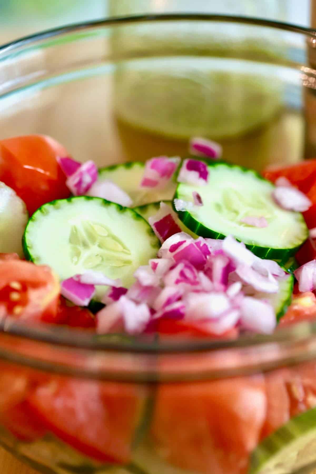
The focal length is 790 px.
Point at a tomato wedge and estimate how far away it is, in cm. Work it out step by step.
Position in the image: (90, 415)
Edges: (30, 396), (134, 429)
Size in pixels = √((134 - 30)² + (429 - 396)²) = 109 px
True size ≈ 2.7 cm
Distance = focal length · true size / size in pixels = 790 · 2.7 / 109 = 19.6 cm
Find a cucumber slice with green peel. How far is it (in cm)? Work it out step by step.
Position in the image: (89, 239)
Edges: (24, 230), (158, 248)
Size in pixels = √((158 - 24)² + (248 - 230)²) = 135 px
True size ≈ 4.3 cm
Distance = focal length · true size / size in pixels = 790 · 4.3 / 135 = 25.2 cm
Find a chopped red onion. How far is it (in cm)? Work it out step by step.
Position in the image: (206, 305)
Edges: (186, 307), (230, 303)
Size in pixels = √((230 - 186)² + (307 - 303)²) = 44 px
True size ≈ 1.2 cm
Distance = focal length · true size / size in pixels = 790 · 1.2 / 44 = 21.5 cm
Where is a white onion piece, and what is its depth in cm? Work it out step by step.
Position in the image: (110, 193)
Edges: (91, 185), (132, 201)
Size in pixels = √((132 - 91)² + (201 - 185)²) = 44 px
True size ≈ 1.5 cm
Distance = focal length · true size / size in pixels = 790 · 1.5 / 44 = 26.9 cm
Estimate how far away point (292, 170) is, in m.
0.289
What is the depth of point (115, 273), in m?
0.243
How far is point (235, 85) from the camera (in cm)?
36.7
